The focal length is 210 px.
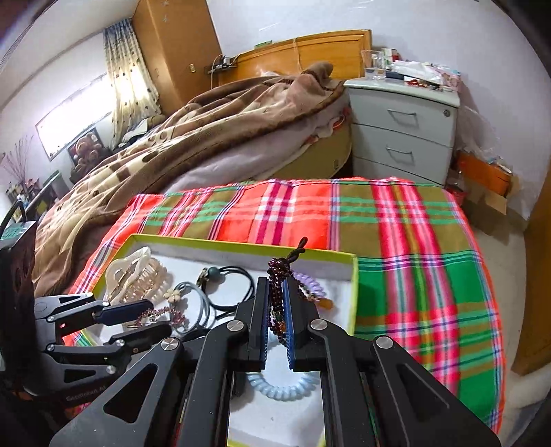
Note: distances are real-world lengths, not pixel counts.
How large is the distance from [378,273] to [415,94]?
61.5 cm

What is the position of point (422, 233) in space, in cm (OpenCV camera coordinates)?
(15.3, 0.3, 18.1)

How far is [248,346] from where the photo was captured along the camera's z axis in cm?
6.7

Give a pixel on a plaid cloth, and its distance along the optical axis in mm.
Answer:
(413, 258), 165 mm

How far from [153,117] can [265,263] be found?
2518mm

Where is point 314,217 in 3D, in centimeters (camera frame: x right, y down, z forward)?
(4.3, -1.4, 22.6)

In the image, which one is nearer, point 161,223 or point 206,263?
point 206,263

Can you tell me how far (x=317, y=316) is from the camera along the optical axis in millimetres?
86

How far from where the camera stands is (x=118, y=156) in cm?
108.1

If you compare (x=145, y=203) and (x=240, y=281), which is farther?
(x=145, y=203)

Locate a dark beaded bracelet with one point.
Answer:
(276,292)

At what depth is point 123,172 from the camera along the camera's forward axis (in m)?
0.681

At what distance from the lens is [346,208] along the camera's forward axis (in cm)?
22.7

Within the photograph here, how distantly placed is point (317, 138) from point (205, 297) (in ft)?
2.114

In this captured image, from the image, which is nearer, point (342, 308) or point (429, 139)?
point (342, 308)

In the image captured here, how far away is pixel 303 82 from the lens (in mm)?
634

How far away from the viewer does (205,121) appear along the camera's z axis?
85.8 cm

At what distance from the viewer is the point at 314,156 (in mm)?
677

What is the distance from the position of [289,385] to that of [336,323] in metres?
0.059
